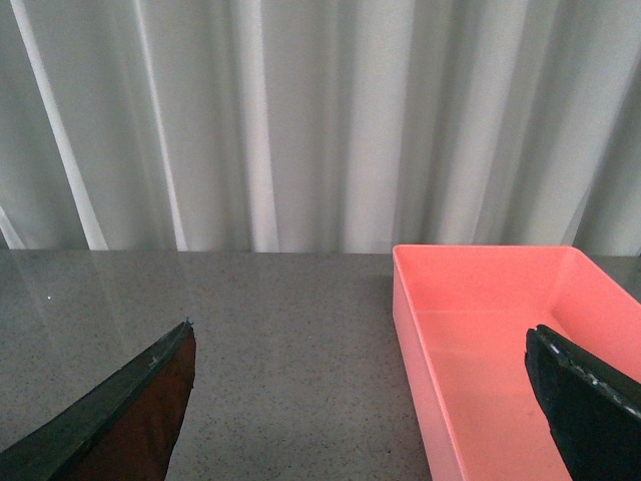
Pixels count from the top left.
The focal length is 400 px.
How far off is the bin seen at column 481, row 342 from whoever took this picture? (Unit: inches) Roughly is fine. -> Approximately 20 inches.
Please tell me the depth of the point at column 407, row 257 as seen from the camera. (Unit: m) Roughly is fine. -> Approximately 0.51 metres.
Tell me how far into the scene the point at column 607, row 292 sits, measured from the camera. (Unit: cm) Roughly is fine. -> Approximately 46 centimetres.
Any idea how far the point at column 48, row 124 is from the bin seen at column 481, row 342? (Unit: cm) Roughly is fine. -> Approximately 71 centimetres.
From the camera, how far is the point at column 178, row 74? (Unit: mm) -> Approximately 569 millimetres.
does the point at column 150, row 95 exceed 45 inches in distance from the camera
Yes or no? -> No.
